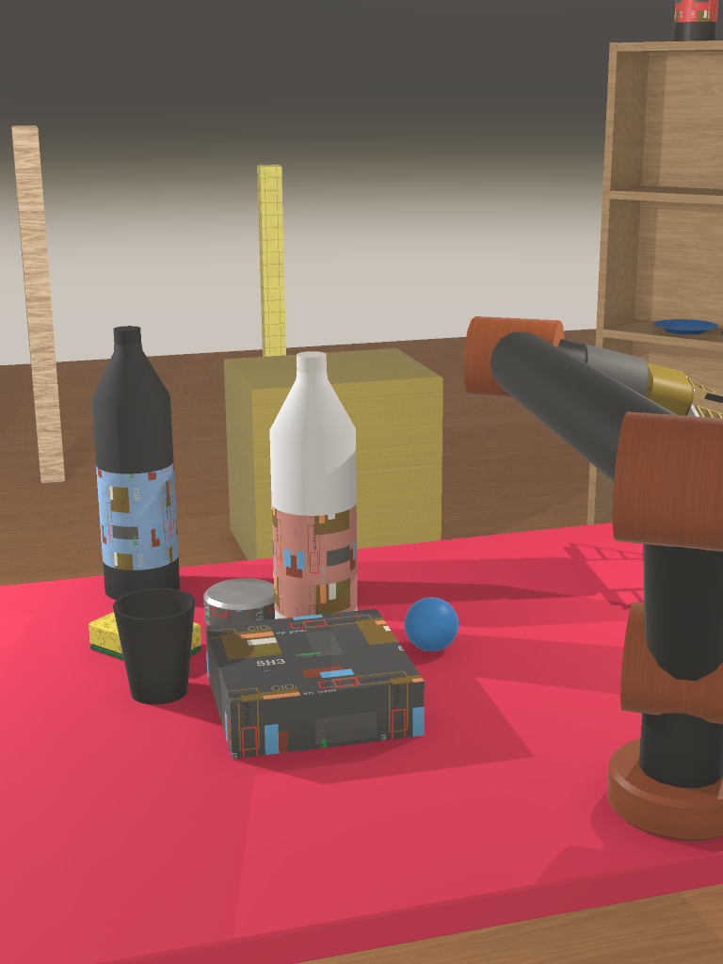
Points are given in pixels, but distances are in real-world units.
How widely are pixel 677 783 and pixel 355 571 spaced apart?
44.2 cm

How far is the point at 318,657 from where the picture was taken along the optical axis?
1.228 metres

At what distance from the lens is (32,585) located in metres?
1.560

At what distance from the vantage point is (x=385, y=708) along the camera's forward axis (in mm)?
1179

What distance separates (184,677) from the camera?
49.86 inches

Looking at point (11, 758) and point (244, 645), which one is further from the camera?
point (244, 645)

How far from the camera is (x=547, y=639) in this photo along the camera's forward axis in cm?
139.9

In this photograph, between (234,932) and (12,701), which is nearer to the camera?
(234,932)

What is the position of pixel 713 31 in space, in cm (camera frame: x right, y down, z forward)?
(74.3, -95.2, 276.2)

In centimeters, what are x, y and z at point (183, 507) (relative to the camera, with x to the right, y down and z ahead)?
(-51.7, 7.5, 379.0)

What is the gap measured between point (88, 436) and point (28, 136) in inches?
46.14

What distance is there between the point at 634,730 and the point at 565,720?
6.3 cm

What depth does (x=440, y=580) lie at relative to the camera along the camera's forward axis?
1.566 meters

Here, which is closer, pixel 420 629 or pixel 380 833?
pixel 380 833

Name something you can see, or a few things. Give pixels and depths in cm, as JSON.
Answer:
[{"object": "ball", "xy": [431, 624], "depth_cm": 134.1}, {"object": "can", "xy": [239, 602], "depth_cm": 141.4}]

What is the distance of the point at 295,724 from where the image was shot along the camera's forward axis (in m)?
1.162

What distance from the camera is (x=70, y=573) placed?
329.1 centimetres

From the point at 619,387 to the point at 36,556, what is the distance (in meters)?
2.591
